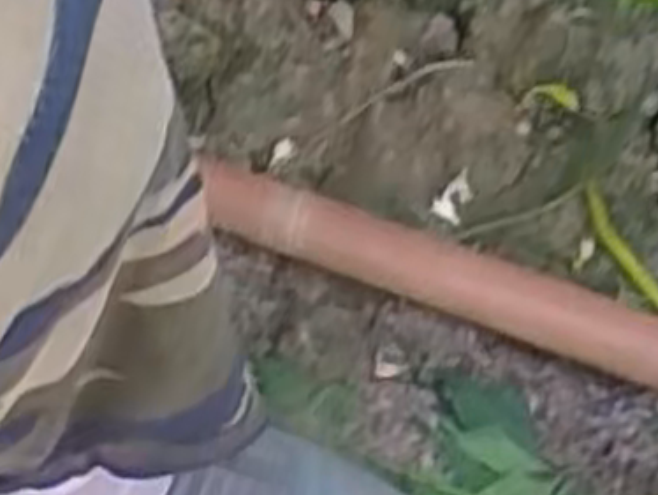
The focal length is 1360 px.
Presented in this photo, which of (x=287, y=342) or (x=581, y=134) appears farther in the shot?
(x=581, y=134)

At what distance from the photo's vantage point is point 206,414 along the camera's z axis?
1.414ft

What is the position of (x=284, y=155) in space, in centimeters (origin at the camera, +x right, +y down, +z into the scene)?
(-2.4, -4.8, 71.5)

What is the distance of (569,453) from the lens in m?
0.64

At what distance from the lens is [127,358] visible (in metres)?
0.37

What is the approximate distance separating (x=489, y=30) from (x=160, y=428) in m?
0.38

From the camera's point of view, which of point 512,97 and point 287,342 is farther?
point 512,97

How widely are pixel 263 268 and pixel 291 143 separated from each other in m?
0.07

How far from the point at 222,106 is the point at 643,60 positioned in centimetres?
22.2

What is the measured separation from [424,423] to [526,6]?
0.796 ft

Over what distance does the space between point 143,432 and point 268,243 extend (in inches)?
8.72

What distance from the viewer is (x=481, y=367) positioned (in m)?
0.67

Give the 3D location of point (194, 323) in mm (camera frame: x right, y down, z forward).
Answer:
(-35, 20, 355)

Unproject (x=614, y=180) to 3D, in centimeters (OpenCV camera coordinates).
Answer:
(14.6, -3.4, 71.4)

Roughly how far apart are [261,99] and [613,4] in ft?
0.63

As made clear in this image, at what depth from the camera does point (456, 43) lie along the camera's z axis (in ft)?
2.45

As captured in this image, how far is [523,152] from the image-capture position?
2.380ft

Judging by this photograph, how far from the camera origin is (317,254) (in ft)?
2.13

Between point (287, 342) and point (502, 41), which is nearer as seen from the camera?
point (287, 342)

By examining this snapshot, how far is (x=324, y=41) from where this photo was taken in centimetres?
73.4

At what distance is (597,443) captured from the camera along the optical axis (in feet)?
2.11
